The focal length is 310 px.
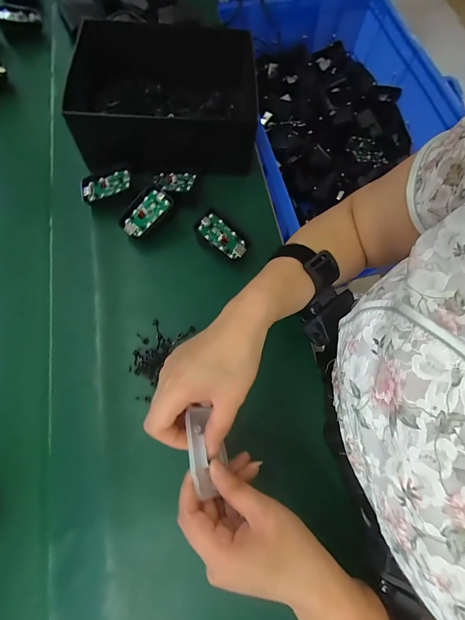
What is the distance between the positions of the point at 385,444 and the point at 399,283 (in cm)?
10.7

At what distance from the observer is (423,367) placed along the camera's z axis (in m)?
0.171

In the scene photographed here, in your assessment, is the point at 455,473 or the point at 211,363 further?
the point at 211,363

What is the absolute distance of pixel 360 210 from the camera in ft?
0.973

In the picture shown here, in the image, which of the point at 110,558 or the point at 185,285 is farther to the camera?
the point at 185,285

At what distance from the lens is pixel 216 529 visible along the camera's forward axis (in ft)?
0.694

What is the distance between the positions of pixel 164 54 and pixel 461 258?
479mm

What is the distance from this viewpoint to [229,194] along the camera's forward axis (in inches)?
17.63

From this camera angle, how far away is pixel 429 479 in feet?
0.541

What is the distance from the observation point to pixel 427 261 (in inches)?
7.66

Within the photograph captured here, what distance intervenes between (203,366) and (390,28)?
860 mm

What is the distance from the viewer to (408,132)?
63.4cm

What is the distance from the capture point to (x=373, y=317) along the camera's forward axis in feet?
0.707

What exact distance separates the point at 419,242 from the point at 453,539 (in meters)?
0.169

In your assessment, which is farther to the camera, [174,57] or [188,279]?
[174,57]

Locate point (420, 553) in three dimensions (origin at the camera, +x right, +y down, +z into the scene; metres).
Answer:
(0.104, 0.136, 0.170)

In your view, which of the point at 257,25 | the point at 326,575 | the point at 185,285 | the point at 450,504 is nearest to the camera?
the point at 450,504

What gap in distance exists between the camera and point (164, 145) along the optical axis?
39.4cm

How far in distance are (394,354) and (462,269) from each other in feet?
0.200

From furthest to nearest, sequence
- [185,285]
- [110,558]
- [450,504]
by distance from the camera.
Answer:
1. [185,285]
2. [110,558]
3. [450,504]

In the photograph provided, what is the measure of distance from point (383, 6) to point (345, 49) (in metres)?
0.098

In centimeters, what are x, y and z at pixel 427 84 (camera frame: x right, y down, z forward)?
(37.7, -43.8, 59.6)

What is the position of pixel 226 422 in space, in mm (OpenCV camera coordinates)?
(-5, 88, 241)
